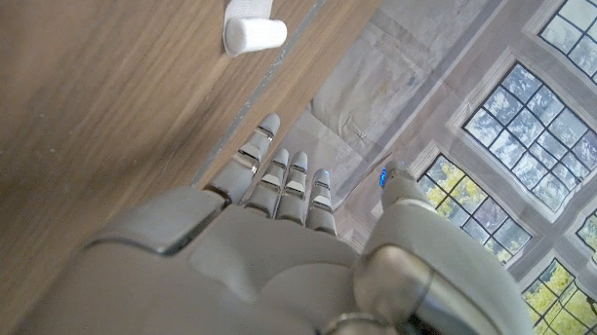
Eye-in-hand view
(1) For the spot at (x=48, y=251) and the spot at (x=349, y=82), whose distance to the camera is larger?
Solution: The spot at (x=349, y=82)
(2) If I'm looking through this camera, how far away is the spot at (x=316, y=64)?
Solution: 37.8 centimeters
(3) does the spot at (x=537, y=206) exceed 70 centimeters in distance from the camera
Write 1 for yes and 0 for no.
Solution: 0
(4) In this picture, how far from the camera is the spot at (x=235, y=119)?
Solution: 25.1 centimeters
(5) For this image, determine the depth of the spot at (x=301, y=115).
Solution: 51.0 centimeters
(6) Measure how far the spot at (x=537, y=206) and the spot at (x=301, y=115) are from each other.
Solution: 54.4 centimeters
